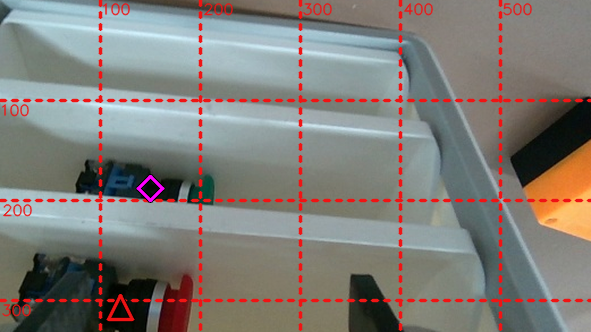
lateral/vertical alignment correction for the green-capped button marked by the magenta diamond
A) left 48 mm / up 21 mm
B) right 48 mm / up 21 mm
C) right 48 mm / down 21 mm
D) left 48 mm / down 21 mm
A) left 48 mm / up 21 mm

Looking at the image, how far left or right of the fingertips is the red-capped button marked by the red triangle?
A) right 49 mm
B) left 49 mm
B) left 49 mm

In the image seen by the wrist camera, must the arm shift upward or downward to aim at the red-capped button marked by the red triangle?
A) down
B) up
A) down

